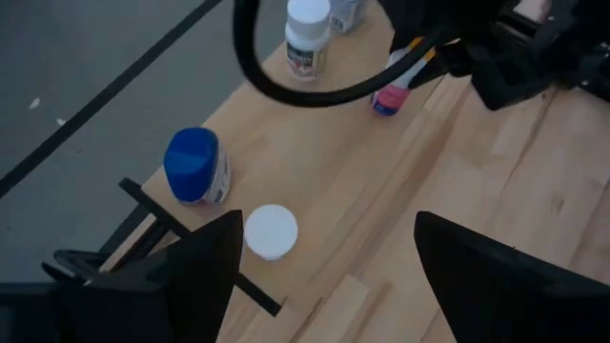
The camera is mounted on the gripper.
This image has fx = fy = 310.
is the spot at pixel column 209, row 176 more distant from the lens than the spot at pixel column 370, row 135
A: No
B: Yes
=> A: No
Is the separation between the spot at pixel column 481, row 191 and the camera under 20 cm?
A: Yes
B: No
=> B: No
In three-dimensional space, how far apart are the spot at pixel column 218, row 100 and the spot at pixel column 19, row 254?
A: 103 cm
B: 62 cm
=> A: 103 cm
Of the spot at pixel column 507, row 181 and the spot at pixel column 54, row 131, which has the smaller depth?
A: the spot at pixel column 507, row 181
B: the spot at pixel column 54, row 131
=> A: the spot at pixel column 507, row 181
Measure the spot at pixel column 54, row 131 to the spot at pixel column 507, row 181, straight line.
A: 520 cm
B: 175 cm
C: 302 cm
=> B: 175 cm
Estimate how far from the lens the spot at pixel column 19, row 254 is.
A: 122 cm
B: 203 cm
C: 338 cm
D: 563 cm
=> A: 122 cm
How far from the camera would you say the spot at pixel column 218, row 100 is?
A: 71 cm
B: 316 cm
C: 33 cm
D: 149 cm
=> D: 149 cm
